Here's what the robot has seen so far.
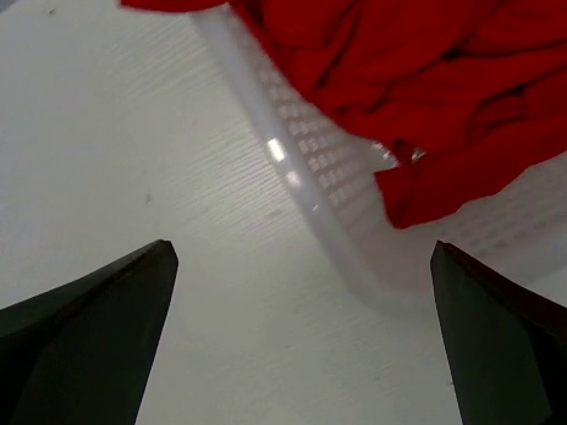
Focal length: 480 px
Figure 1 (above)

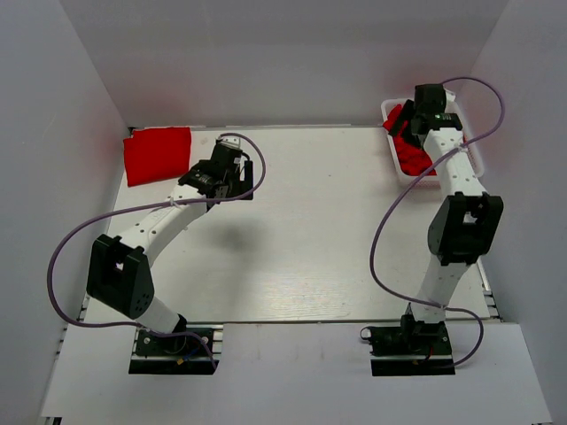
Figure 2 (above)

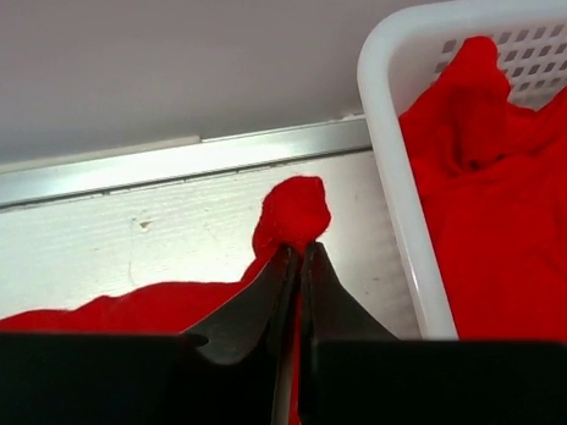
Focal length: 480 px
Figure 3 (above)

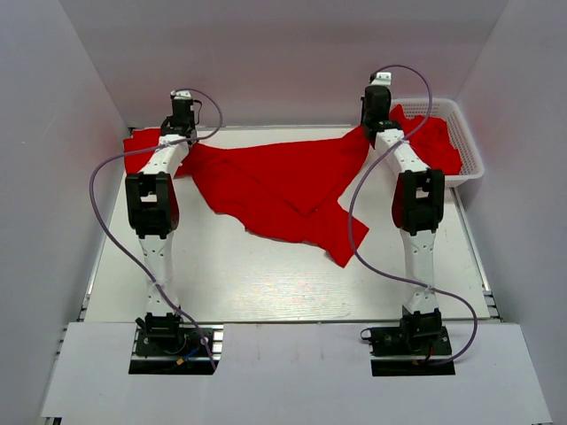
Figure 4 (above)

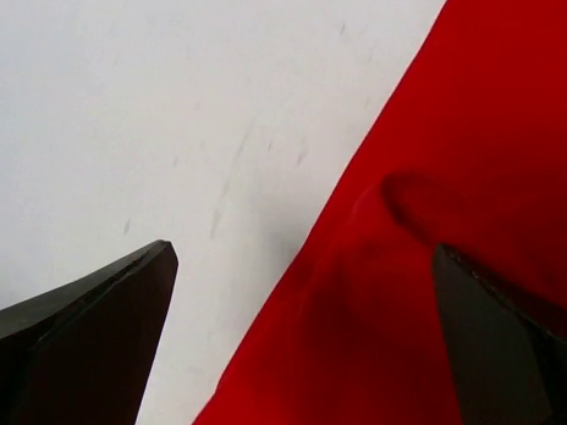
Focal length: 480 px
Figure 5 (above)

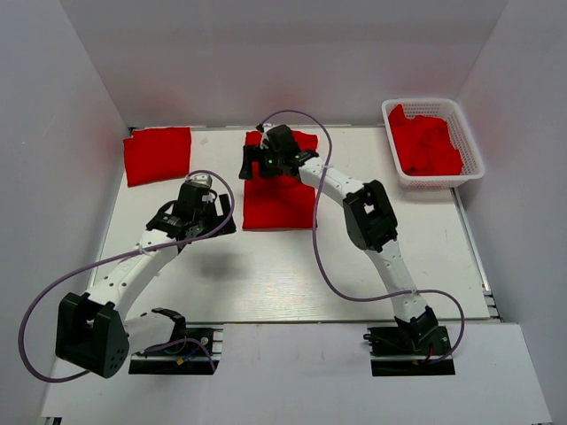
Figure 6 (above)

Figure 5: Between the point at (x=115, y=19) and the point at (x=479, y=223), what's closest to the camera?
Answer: the point at (x=479, y=223)
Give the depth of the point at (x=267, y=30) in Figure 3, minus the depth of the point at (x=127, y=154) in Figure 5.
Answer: -5.0 cm
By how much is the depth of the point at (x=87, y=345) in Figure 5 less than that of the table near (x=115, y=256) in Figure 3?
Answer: 18.8 cm
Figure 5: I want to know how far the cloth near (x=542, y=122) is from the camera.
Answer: 15.4 cm
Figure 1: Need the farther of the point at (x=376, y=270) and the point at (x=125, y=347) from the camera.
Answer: the point at (x=376, y=270)
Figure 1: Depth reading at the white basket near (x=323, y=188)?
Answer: 24.0 cm
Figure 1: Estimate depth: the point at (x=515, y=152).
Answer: 25.8 cm
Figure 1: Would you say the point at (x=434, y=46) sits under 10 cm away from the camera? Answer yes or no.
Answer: no
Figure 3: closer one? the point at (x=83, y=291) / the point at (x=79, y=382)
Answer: the point at (x=79, y=382)
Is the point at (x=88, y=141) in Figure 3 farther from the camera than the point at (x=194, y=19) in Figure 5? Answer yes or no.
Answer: yes
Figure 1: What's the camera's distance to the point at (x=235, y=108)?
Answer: 34.2 cm
